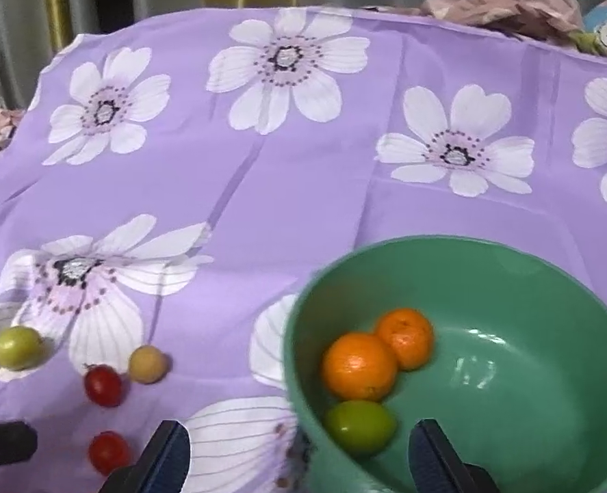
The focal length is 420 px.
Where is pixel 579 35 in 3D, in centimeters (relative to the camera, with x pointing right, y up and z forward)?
(44.8, 37.3, 52.7)

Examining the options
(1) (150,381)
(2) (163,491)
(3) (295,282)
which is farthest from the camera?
(3) (295,282)

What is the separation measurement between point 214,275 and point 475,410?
0.22 m

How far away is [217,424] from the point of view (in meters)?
0.24

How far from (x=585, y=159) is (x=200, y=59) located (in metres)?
0.64

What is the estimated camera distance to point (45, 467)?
0.21m

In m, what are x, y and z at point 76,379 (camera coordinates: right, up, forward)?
(-0.175, -0.095, 0.278)

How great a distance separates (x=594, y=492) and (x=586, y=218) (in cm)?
48.3

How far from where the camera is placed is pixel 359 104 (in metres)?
0.62

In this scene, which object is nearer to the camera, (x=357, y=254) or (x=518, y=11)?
(x=357, y=254)

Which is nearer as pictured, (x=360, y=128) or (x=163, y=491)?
(x=163, y=491)

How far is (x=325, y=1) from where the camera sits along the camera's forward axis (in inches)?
38.49

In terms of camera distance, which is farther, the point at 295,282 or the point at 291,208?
the point at 291,208

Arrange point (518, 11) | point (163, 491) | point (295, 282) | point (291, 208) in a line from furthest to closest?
point (518, 11) → point (291, 208) → point (295, 282) → point (163, 491)

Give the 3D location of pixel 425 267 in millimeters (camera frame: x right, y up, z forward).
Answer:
(87, -14, 291)

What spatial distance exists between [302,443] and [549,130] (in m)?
0.61

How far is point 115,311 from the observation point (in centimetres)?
32.6

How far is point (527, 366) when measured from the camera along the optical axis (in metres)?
0.27

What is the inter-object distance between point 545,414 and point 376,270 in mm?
155

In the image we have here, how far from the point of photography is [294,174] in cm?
54.4

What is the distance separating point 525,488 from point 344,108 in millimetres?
558

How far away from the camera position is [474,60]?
56.7 cm

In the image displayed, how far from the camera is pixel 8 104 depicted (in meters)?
1.07
